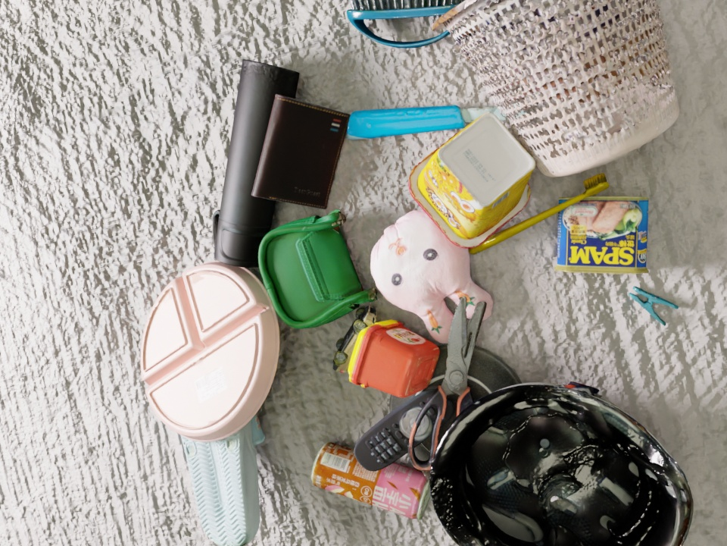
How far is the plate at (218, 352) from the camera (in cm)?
87.3
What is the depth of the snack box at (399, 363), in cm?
82.2
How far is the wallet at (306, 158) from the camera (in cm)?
82.9
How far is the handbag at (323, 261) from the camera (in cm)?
84.6
